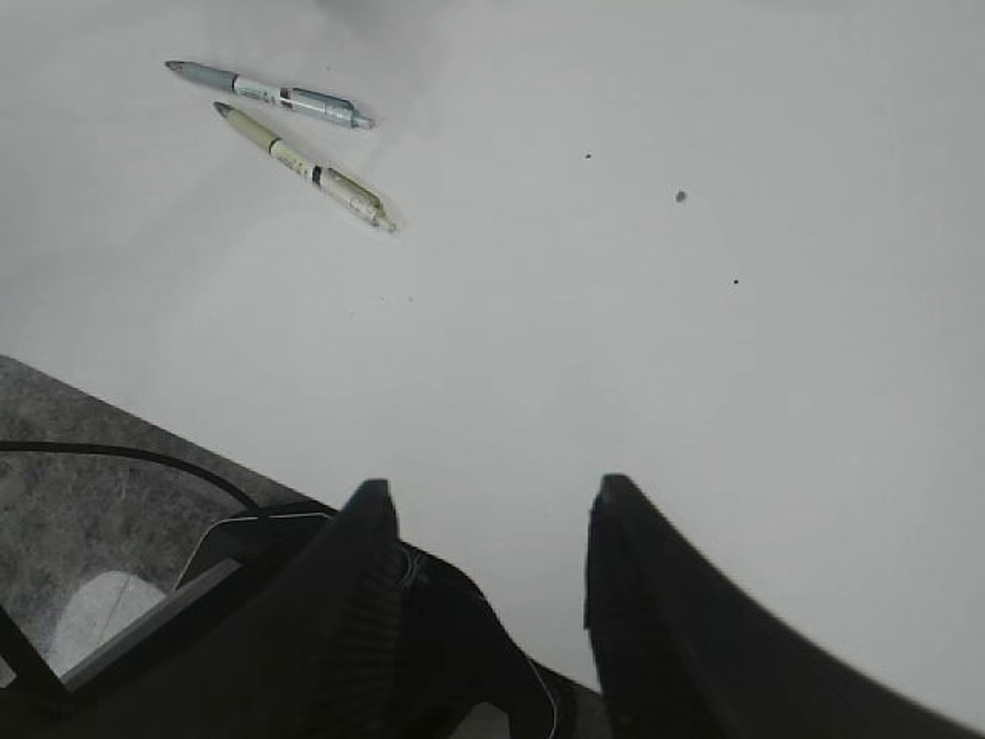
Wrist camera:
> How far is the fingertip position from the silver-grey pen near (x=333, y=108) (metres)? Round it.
Around 0.40 m
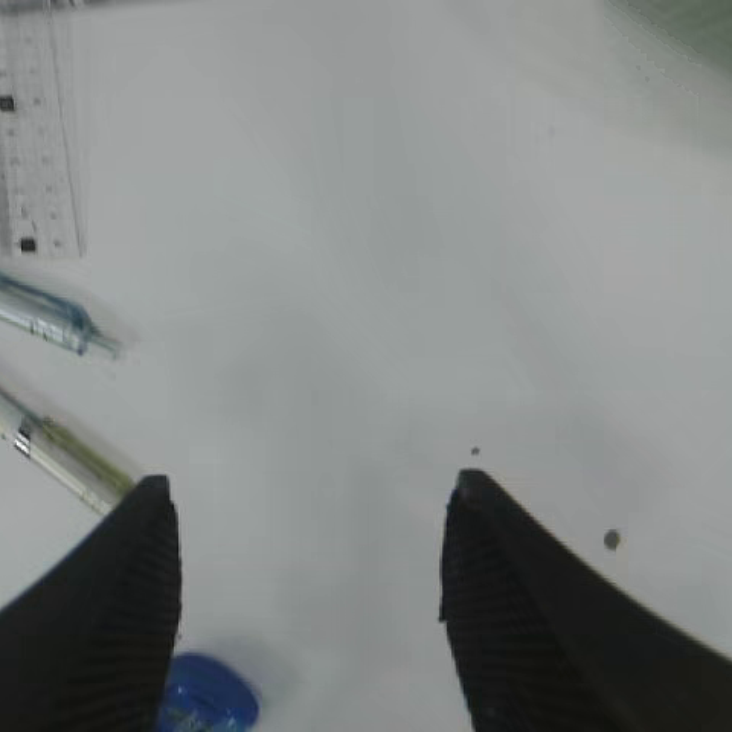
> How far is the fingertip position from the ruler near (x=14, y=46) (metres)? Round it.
Around 0.21 m
